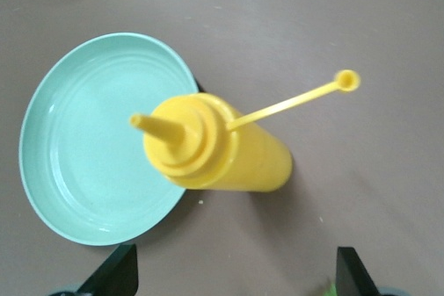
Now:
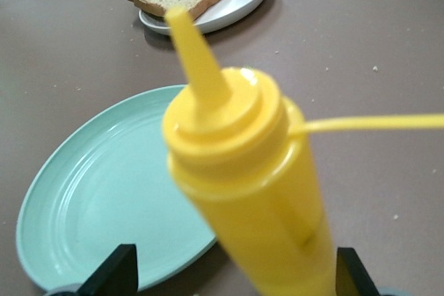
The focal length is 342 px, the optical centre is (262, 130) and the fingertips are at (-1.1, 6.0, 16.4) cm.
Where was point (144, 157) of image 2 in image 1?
[96, 119]
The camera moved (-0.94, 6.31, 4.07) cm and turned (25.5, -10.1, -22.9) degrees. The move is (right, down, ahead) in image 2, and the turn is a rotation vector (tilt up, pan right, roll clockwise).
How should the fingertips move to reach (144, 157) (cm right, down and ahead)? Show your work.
Same point in image 1: (96, 119)
Lens distortion: small
Corrected for the turn = (96, 119) rotated by (-25.5, 10.1, 22.9) degrees = (146, 217)
Parallax in y = 217 - 157 = 60 px
Pixels from centre = 217 - 130 = 87 px
Depth = (focal length * move down - pixels from centre * move ahead) / parallax = (342 * 6.31 - 87 * 4.07) / 60 = (2158.02 - 354.09) / 60 = 1803.93 / 60 = 30.1 cm
Right of the camera = (x - centre x) * depth / focal length = (144 - 262) * 30.1 / 342 = -10.4 cm
Down from the camera = (y - centre y) * depth / focal length = (157 - 130) * 30.1 / 342 = 2.4 cm
From the fingertips = (right, down, depth) - fingertips = (-10.4, 2.4, 30.1) - (-1.1, 6.0, 16.4) = (-9.3, -3.6, 13.7) cm
Would closing now pinch that exact spot? no
